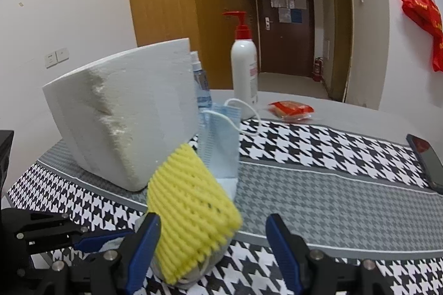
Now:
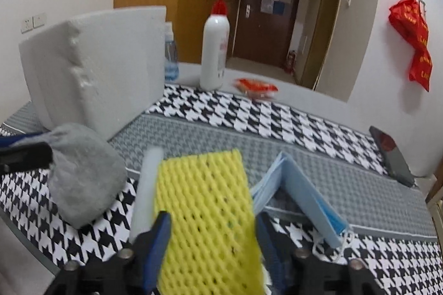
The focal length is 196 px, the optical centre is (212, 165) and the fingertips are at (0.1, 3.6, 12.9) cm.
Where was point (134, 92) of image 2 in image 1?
[168, 131]
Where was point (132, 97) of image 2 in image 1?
[168, 137]
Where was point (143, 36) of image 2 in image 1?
[170, 73]
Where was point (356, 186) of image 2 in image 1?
[399, 207]
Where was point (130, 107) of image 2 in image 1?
[167, 148]
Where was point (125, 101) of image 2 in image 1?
[161, 142]
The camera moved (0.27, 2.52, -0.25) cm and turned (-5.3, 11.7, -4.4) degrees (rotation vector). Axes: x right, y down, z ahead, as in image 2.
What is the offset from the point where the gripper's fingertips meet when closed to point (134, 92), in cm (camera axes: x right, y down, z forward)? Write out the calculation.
Same point in image 1: (168, 131)
Lens distortion: too large to triangulate
Estimated depth ≈ 24.2 cm
Right of the camera ≈ -10.9 cm
Down from the camera ≈ -10.1 cm
Offset = (right, down, depth) - fingertips = (-10.9, -10.1, 24.2) - (0.1, 3.6, 12.9) = (-11.0, -13.7, 11.3) cm
Between the fingers? no
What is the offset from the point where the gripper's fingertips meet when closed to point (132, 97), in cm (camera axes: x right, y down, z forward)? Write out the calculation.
Same point in image 1: (168, 137)
Lens distortion: too large to triangulate
Estimated depth ≈ 24.4 cm
Right of the camera ≈ -11.1 cm
Down from the camera ≈ -9.4 cm
Offset = (right, down, depth) - fingertips = (-11.1, -9.4, 24.4) - (0.1, 3.6, 12.9) = (-11.2, -13.0, 11.5) cm
Between the fingers? no
